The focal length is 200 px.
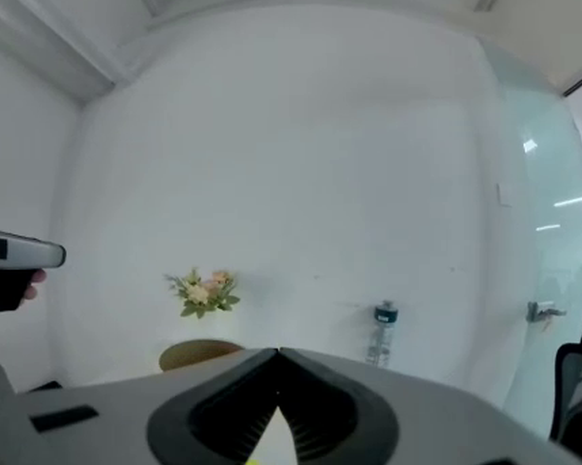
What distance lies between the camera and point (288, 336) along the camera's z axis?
0.615m

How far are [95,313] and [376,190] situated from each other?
130.4 cm

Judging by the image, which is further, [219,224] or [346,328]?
[219,224]

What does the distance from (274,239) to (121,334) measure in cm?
79.4

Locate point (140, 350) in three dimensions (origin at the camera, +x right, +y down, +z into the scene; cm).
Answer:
(-62.3, 48.3, 64.2)

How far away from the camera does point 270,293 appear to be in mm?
638

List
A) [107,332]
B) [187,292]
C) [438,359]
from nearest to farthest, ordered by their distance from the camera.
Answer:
1. [187,292]
2. [438,359]
3. [107,332]

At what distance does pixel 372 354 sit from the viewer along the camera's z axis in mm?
549

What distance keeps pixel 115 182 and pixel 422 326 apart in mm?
1371

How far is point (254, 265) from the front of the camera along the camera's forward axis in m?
0.654

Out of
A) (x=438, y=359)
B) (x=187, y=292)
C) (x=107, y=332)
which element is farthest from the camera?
(x=107, y=332)

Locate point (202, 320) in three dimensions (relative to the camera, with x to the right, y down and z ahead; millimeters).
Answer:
(-310, 309, 642)

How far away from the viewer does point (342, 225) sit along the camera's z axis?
0.649 m

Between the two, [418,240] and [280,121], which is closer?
[418,240]

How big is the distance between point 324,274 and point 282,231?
19.4 cm

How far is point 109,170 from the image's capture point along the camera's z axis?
2.507ft

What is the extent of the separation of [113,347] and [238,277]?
72.6 cm

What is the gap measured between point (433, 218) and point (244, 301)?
0.698 meters

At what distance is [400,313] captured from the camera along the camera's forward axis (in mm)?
598

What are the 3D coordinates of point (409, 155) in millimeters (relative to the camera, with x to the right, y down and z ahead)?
(419, -279, 662)

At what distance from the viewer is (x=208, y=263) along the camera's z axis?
2.187 feet

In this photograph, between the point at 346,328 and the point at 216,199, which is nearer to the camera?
the point at 346,328

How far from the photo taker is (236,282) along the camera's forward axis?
0.651 m
